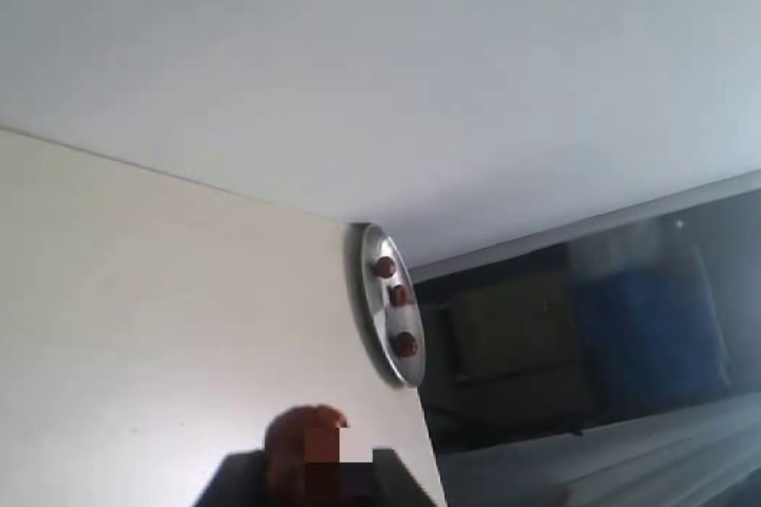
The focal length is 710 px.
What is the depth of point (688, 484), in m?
1.990
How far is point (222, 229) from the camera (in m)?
0.533
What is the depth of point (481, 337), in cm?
344.2
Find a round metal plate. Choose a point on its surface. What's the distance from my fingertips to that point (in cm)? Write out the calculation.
Where the fingertips would meet: pixel (308, 502), depth: about 12.0 cm
Round metal plate: pixel (392, 320), depth: about 87.1 cm
Ahead = object depth - fingertip depth = 87.1 - 12.0 = 75.1 cm
Right of the fingertips: about 11.4 cm
Down from the fingertips: about -2.3 cm
Total distance = sqrt(ahead^2 + right^2 + down^2) = sqrt(75.1^2 + 11.4^2 + (-2.3)^2) = 76.0 cm
